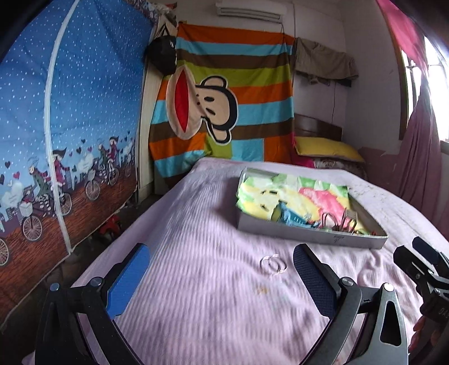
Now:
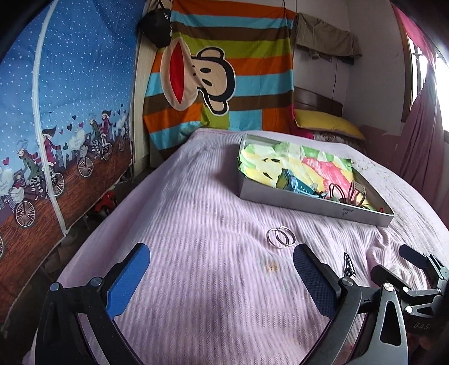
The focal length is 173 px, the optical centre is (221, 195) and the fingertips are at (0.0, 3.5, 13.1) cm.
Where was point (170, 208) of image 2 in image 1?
[175, 239]
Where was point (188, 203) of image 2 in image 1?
[191, 235]
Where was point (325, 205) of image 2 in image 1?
[317, 234]
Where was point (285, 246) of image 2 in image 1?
[277, 272]
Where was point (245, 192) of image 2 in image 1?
[242, 225]
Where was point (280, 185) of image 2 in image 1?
[275, 218]
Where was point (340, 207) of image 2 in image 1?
[331, 235]
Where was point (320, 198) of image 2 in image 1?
[311, 229]
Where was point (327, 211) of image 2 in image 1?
[319, 239]
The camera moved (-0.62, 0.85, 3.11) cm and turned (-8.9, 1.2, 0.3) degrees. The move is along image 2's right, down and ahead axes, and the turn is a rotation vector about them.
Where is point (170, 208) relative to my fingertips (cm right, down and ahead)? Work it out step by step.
Match in image 1: (175, 239)
Lens distortion: small
Without the rotation = (175, 239) rotated by (8.9, -1.2, -0.3) degrees = (173, 212)
Parallax in y = 212 - 208 = 4 px, too small to triangulate
Depth by eye ≈ 19.6 cm
Right of the camera ≈ -6.0 cm
Down from the camera ≈ 1.5 cm
From the fingertips = (right, down, depth) - fingertips = (-6.0, 1.5, 19.6) - (0.0, 3.5, 13.1) = (-6.0, -2.0, 6.5) cm
Between the fingers? no
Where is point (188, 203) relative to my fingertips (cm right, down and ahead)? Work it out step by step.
Match in image 1: (191, 235)
Lens distortion: small
Without the rotation = (191, 235) rotated by (8.9, -1.2, -0.3) degrees = (188, 208)
Parallax in y = 208 - 203 = 5 px, too small to triangulate
Depth by eye ≈ 20.2 cm
Right of the camera ≈ -4.0 cm
Down from the camera ≈ 0.9 cm
From the fingertips = (right, down, depth) - fingertips = (-4.0, 0.9, 20.2) - (0.0, 3.5, 13.1) = (-4.0, -2.6, 7.1) cm
Between the fingers? no
